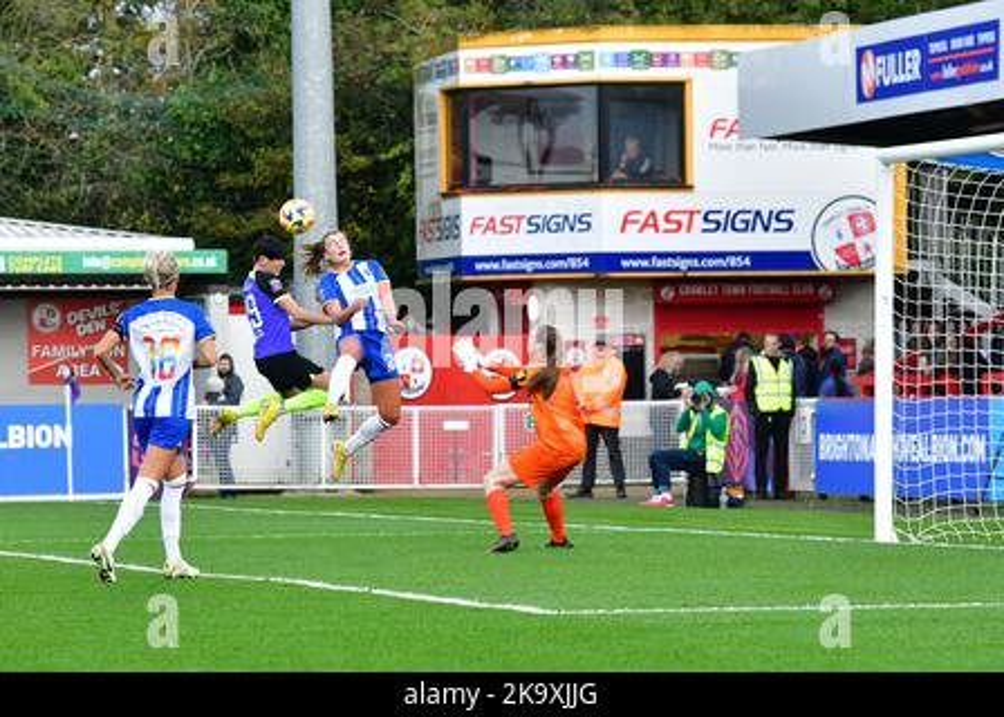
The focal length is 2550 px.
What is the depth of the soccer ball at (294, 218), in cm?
2140.6
